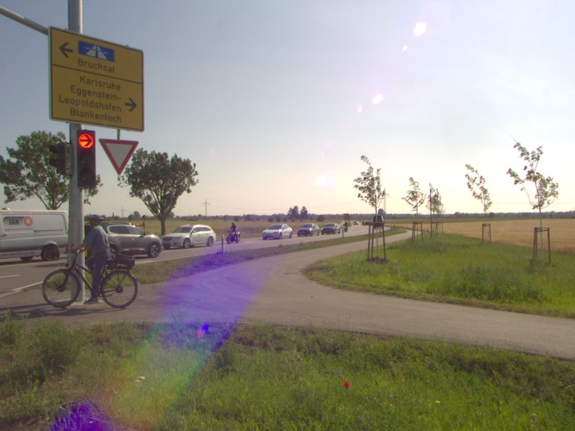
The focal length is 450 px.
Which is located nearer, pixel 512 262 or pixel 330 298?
pixel 330 298

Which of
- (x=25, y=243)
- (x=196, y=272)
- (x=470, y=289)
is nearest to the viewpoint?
(x=470, y=289)

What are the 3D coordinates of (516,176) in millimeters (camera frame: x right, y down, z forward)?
(11367, -1871, 23090)

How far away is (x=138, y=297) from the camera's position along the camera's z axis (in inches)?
344

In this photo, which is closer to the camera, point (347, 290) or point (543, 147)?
point (347, 290)

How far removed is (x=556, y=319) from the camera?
9.37m

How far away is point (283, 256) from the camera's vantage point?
23905mm

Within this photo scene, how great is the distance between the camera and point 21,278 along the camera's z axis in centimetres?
1264

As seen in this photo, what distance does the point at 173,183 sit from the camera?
49.4 m

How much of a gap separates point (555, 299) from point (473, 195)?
89.7 feet

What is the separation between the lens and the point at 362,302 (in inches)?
410

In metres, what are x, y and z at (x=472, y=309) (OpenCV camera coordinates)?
(4.00, 1.98, 9.99)

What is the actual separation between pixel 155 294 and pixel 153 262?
7871 millimetres

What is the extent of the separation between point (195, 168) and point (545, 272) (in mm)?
39692

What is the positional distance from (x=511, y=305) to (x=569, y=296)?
11.1 feet

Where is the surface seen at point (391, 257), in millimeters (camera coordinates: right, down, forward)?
(5443, 2156, 23904)

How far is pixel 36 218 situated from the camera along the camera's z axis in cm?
1942

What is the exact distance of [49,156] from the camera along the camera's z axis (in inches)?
1382

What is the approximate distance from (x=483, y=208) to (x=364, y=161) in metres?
20.0

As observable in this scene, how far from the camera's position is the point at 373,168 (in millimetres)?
21730

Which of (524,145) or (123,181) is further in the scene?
(123,181)

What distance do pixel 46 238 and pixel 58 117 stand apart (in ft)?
43.3

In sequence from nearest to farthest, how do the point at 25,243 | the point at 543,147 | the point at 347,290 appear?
the point at 347,290
the point at 25,243
the point at 543,147
